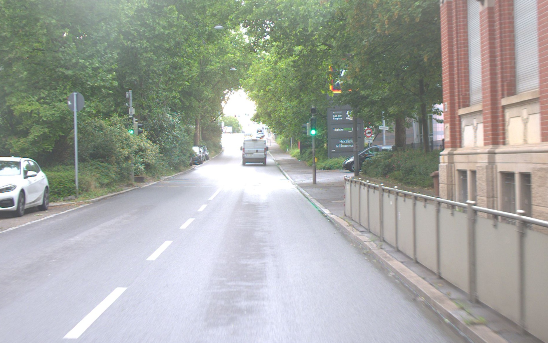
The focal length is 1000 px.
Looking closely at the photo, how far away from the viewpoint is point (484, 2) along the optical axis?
20618 mm

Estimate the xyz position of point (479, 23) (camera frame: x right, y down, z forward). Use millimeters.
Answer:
(4343, -3098, 21108)

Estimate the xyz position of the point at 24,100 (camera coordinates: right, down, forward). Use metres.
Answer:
(-7.64, -2.15, 30.54)

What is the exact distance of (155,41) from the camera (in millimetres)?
48853

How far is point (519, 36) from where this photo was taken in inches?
686

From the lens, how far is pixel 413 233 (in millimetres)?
13666

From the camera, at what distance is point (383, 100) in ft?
140

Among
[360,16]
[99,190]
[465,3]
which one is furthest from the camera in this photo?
[99,190]

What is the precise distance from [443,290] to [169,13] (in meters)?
42.5

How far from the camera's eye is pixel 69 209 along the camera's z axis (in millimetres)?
26451

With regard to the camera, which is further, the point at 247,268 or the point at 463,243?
the point at 247,268

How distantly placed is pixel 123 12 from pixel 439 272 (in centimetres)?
2554

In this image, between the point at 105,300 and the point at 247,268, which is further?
the point at 247,268

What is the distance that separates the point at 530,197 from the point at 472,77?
18.3 ft

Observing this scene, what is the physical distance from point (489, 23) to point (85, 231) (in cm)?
847

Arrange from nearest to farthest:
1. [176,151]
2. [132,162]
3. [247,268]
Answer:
[247,268], [132,162], [176,151]

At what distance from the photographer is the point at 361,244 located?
1827 centimetres

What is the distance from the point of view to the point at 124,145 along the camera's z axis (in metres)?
37.1

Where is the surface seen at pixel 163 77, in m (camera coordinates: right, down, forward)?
(-5.88, -4.97, 53.34)

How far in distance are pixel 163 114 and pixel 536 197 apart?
44738mm

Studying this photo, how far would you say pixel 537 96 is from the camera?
15.8 metres

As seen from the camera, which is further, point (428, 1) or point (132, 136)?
point (132, 136)

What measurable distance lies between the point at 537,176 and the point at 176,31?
34715 mm
